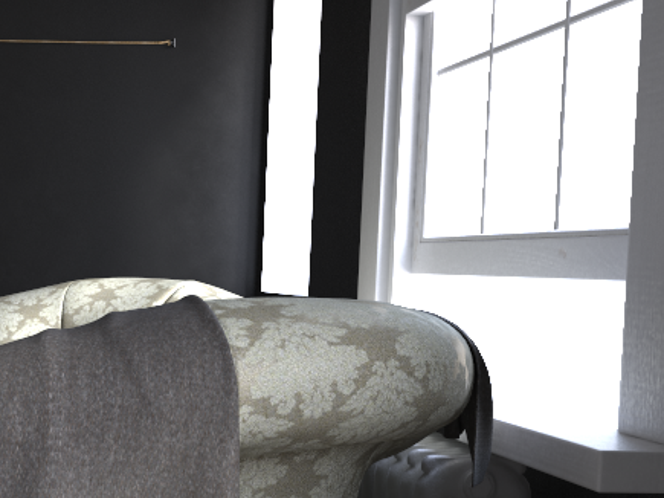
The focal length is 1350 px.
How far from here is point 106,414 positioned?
5.32 ft

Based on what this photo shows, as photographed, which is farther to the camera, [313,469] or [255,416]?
[313,469]

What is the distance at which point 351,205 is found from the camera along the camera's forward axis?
15.3 feet

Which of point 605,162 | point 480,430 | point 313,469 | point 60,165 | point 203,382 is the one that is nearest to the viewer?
point 203,382

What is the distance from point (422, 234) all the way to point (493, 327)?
44 cm

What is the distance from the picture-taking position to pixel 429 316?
2037 millimetres

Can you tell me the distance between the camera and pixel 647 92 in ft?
7.99

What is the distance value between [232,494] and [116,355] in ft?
0.74

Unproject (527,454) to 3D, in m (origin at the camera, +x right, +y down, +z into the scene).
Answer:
(0.35, 0.37, 2.44)

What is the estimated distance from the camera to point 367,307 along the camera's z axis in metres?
1.90

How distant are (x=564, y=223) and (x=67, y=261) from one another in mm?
3317

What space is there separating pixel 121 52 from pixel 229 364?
444 cm

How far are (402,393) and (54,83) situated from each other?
431cm

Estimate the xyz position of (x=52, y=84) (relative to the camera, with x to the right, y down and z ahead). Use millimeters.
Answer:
(-1214, -714, 5849)

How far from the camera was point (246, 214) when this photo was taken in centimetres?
607

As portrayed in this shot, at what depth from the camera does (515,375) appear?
4.08m

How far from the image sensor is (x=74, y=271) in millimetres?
5868

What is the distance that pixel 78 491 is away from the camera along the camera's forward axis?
1.61 m

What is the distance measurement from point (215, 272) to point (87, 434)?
14.5 feet

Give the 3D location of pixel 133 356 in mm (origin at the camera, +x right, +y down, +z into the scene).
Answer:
(-246, 133, 1659)

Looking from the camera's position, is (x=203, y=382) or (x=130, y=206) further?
(x=130, y=206)

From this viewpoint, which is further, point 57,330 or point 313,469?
point 313,469

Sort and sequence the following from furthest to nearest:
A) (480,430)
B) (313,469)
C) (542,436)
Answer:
(542,436) → (480,430) → (313,469)
